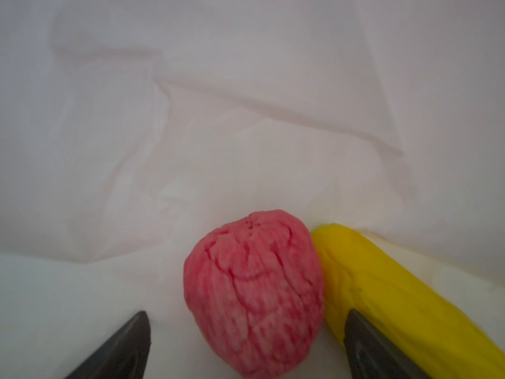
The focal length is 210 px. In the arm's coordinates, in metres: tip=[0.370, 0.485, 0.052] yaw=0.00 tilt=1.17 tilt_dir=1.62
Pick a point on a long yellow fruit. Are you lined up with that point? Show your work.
Long yellow fruit: pixel (370, 285)
Where the gripper would land, going straight down: (244, 322)
Offset right in the image ≈ 0.058 m
Offset up in the image ≈ 0.012 m
Image right, in the arm's axes = (cos(yaw), sin(yaw)) = (cos(0.00), sin(0.00)) = (1.000, 0.000)
Image up, in the arm's axes = (-sin(yaw), cos(yaw)) = (0.000, 1.000)
Move = offset right × image right + offset up × image up = 0.058 × (1.000, 0.000) + 0.012 × (0.000, 1.000) = (0.058, 0.012) m
New position = tip + move = (0.370, 0.485) + (0.058, 0.012) = (0.428, 0.497) m
Length of the move = √(0.058² + 0.012²) = 0.059 m
Lined up (within 0.02 m)? 0.059 ≥ 0.02, so no
